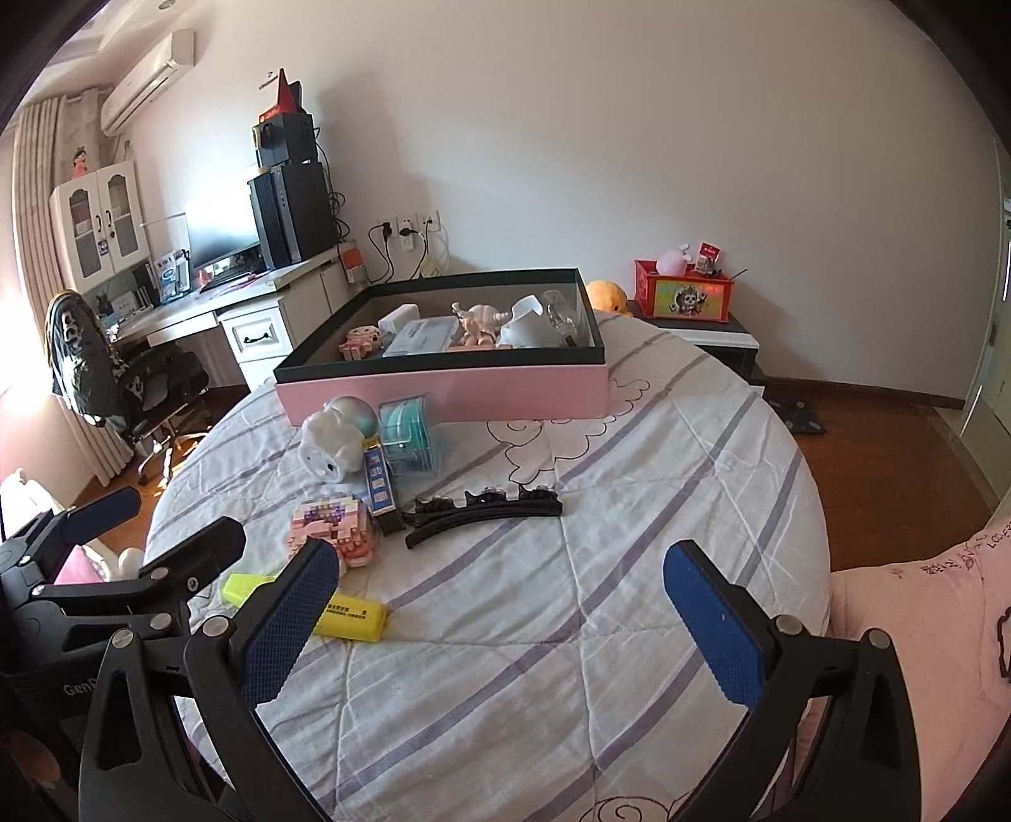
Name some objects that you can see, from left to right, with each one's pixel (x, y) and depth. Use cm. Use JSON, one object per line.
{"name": "computer monitor", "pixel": [221, 223], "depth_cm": 118.0}
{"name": "black computer tower", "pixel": [295, 222], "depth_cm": 104.2}
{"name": "white toy figurine", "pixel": [330, 447], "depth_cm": 23.8}
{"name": "yellow highlighter", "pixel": [344, 616], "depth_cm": 16.4}
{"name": "pink toy block", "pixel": [345, 523], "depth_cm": 20.1}
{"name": "black hair clip", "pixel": [435, 516], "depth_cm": 21.9}
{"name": "white toy figurine", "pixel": [481, 324], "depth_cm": 38.1}
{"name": "pink storage box", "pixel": [567, 383], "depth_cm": 27.8}
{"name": "orange plush toy", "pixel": [606, 296], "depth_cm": 112.6}
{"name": "red toy box", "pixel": [690, 296], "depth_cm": 114.4}

